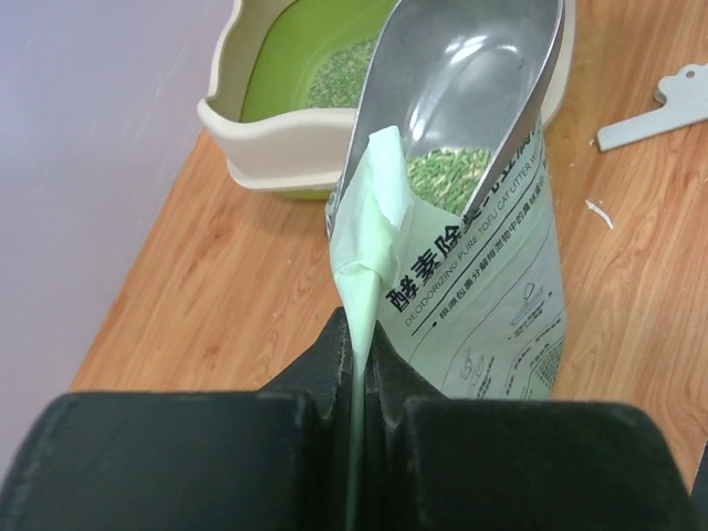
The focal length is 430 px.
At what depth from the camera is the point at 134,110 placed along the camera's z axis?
60.6 cm

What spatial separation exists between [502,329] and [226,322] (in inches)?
15.75

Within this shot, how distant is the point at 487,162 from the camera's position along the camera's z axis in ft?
0.610

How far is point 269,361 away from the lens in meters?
0.481

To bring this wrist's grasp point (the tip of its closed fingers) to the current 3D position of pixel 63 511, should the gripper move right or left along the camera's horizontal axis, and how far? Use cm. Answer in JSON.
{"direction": "left", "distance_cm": 1.9}

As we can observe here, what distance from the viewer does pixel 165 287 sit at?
0.609 m

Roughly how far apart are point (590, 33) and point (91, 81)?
1.941 feet

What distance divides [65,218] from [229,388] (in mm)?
332

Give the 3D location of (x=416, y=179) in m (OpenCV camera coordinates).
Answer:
(0.025, -0.040, 0.191)

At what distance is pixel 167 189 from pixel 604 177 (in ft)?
1.976

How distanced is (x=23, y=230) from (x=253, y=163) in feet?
1.131

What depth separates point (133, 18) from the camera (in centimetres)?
57.1

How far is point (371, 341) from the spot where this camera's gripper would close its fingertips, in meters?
0.038

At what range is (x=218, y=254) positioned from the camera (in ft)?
1.899

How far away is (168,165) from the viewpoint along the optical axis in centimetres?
66.9

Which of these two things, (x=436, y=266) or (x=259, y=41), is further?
(x=259, y=41)

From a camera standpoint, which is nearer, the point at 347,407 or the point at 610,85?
the point at 347,407

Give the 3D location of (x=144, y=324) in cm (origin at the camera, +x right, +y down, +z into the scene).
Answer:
(-30.5, 7.8, 60.5)

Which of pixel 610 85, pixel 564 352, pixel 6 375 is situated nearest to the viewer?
pixel 564 352

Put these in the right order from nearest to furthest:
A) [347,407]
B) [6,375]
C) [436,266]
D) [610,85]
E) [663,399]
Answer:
[347,407]
[436,266]
[663,399]
[610,85]
[6,375]

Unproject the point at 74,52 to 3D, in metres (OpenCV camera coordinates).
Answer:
(-0.356, -0.270, 0.530)

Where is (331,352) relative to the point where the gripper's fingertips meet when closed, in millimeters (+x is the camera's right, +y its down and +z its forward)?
(-6, 1, -46)

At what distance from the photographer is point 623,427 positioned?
0.107 feet

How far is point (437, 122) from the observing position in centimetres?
20.2

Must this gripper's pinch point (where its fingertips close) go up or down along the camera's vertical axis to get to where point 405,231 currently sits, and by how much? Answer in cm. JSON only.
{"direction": "up", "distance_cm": 3.0}

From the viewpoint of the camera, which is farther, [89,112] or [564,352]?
[89,112]

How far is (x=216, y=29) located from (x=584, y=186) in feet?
1.944
